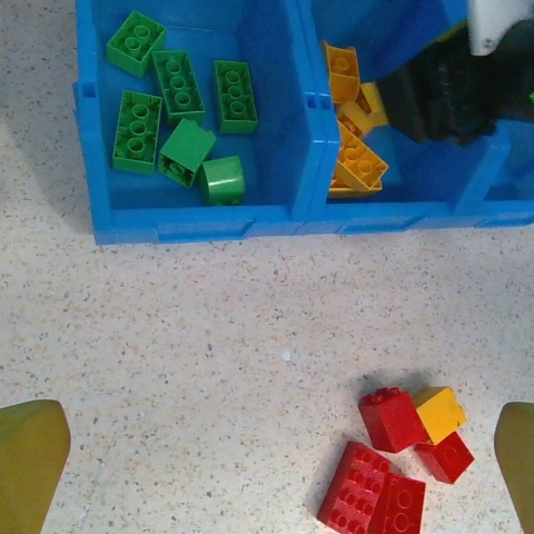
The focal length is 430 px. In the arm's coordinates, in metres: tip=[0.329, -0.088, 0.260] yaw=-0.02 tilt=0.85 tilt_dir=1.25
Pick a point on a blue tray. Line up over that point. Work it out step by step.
Blue tray: pixel (196, 229)
Where the gripper would land: (170, 416)
Offset right in the image ≈ 0.003 m
Offset up in the image ≈ 0.129 m
Image right, in the arm's axes = (cos(yaw), sin(yaw)) = (cos(-0.02), sin(-0.02)) = (1.000, -0.020)
Image up, in the arm's axes = (-sin(yaw), cos(yaw)) = (0.020, 1.000)
Move = offset right · image right + offset up · image up = 0.003 · (1.000, -0.020) + 0.129 · (0.020, 1.000) = (0.006, 0.129) m
New position = tip + move = (0.329, -0.088) + (0.006, 0.129) = (0.335, 0.041) m
Distance to move = √(0.006² + 0.129²) = 0.129 m
Lined up before the move (within 0.02 m)? 0.129 ≥ 0.02, so no
